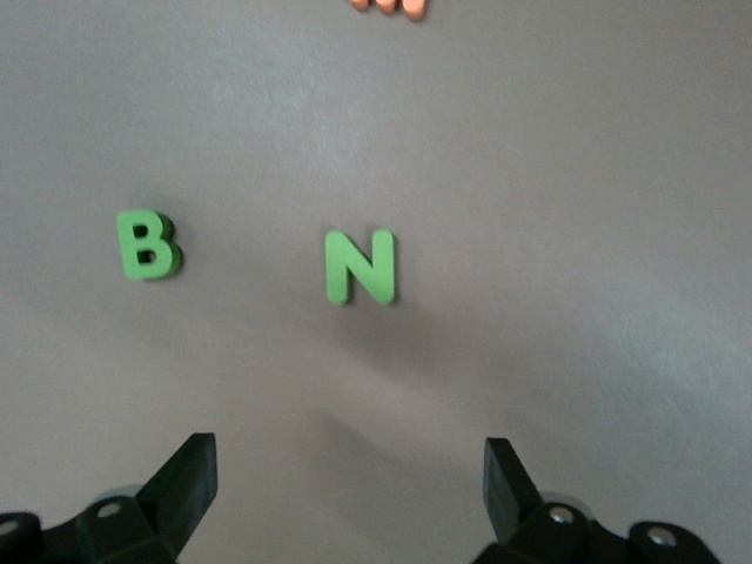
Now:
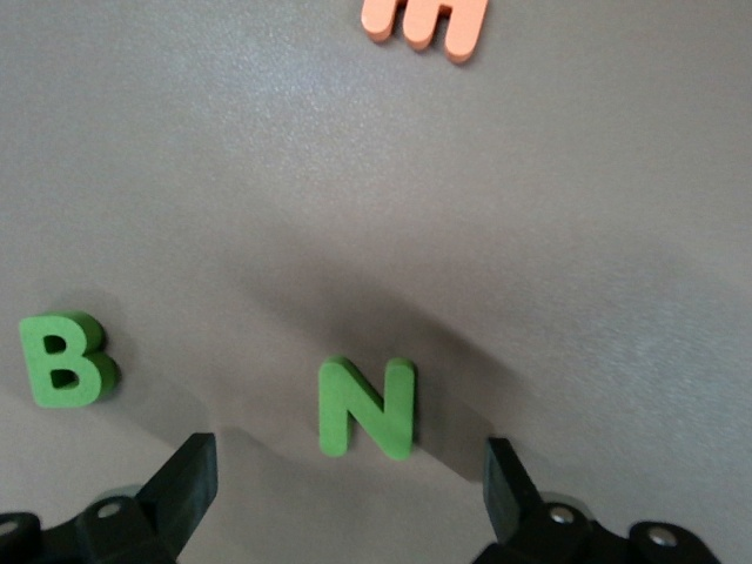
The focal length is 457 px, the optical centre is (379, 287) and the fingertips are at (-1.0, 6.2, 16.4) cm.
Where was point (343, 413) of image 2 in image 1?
[344, 268]
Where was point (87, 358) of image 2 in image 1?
[163, 240]
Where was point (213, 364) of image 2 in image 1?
[250, 243]
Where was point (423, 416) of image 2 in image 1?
[402, 272]
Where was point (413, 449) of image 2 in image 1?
[395, 298]
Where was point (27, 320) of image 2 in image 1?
[122, 214]
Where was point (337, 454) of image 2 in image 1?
[340, 300]
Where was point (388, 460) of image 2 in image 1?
[377, 304]
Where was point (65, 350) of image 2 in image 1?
[147, 235]
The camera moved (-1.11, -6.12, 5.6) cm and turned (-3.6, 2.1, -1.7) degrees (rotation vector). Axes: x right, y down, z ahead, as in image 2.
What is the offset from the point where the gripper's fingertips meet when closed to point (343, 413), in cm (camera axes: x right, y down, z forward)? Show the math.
Match in image 1: (344, 268)
Lens distortion: small
Without the rotation = (344, 268) rotated by (3.6, -2.1, 1.7) degrees = (328, 238)
Parallax in y = 238 - 413 = -175 px
Pixels from centre = 238 - 287 = -49 px
Depth = (focal length × move down - pixels from centre × move ahead) / parallax = (457 × (-6.12) - (-49) × 5.6) / (-175) = (-2796.84 - (-274.4)) / (-175) = -2522.44 / (-175) = 14.4 cm
Right of the camera = (x - centre x) × depth / focal length = (343 - 379) × 14.4 / 457 = -1.1 cm
Down from the camera = (y - centre y) × depth / focal length = (413 - 287) × 14.4 / 457 = 4.0 cm
From the fingertips = (right, down, depth) - fingertips = (-1.1, 4.0, 14.4) - (-1.0, 6.2, 16.4) = (-0.1, -2.2, -2.0) cm
Between the fingers? no
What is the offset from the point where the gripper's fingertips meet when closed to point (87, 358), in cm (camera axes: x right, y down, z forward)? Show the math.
Match in image 1: (163, 240)
Lens distortion: small
Without the rotation = (163, 240) rotated by (3.6, -2.1, 1.7) degrees = (142, 203)
Parallax in y = 203 - 358 = -155 px
Pixels from centre = 203 - 287 = -84 px
Depth = (focal length × move down - pixels from centre × move ahead) / parallax = (457 × (-6.12) - (-84) × 5.6) / (-155) = (-2796.84 - (-470.4)) / (-155) = -2326.44 / (-155) = 15.0 cm
Right of the camera = (x - centre x) × depth / focal length = (87 - 379) × 15.0 / 457 = -9.6 cm
Down from the camera = (y - centre y) × depth / focal length = (358 - 287) × 15.0 / 457 = 2.3 cm
From the fingertips = (right, down, depth) - fingertips = (-9.6, 2.3, 15.0) - (-1.0, 6.2, 16.4) = (-8.6, -3.9, -1.4) cm
Between the fingers? no
